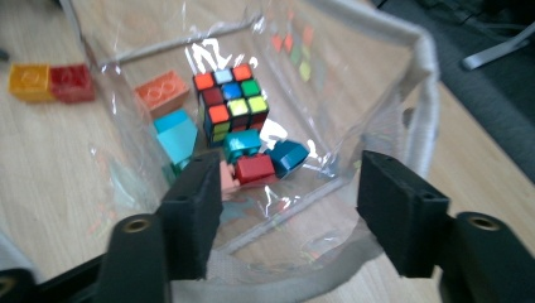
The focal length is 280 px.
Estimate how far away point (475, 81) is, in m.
1.396
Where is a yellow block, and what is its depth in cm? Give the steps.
Position in the image: (28, 75)
Edges: (31, 65), (31, 101)
Apparent size = 101 − 65 = 36 px
Physical size ≈ 3.6 cm
Distance from the camera = focal length × physical size ÷ apparent size = 280 × 3.6 ÷ 36 = 28.0 cm
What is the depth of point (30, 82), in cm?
25.9
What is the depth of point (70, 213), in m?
0.241
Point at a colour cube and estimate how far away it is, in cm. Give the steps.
Position in the image: (232, 104)
Edges: (219, 70), (240, 130)
Apparent size = √((240 − 219)² + (130 − 70)²) = 64 px
Physical size ≈ 5.9 cm
Distance from the camera = focal length × physical size ÷ apparent size = 280 × 5.9 ÷ 64 = 25.8 cm
